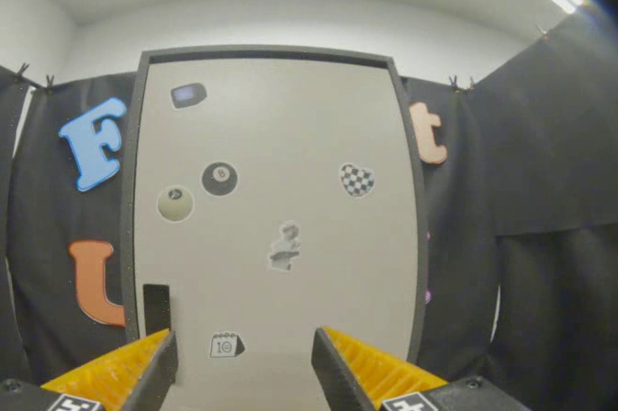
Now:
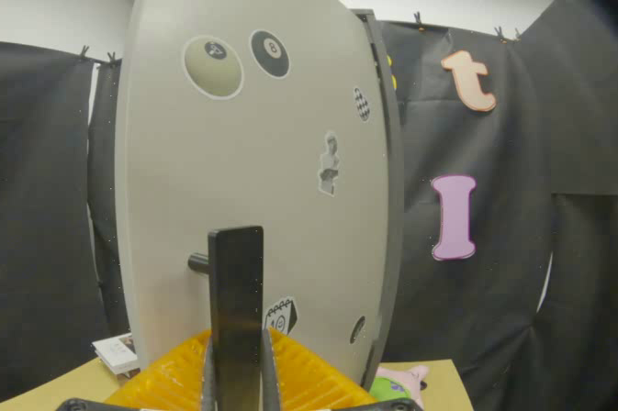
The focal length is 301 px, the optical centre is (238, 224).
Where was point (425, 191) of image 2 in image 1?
hidden
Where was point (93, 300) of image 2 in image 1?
[16, 360]
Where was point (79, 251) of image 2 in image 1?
[5, 303]
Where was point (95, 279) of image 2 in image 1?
[21, 331]
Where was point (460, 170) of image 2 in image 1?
hidden
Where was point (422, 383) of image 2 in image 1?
hidden
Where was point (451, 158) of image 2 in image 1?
hidden
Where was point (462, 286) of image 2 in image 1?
hidden
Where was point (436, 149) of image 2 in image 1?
hidden
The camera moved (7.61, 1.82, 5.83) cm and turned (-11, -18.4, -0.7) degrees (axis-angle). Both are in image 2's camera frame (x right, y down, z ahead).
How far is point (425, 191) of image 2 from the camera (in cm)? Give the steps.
In image 1: hidden, so can't triangulate
Depth by eye ≈ 80.8 cm
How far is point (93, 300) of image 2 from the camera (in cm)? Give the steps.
In image 1: (16, 360)
Lens distortion: too large to triangulate
Depth by eye ≈ 123.1 cm
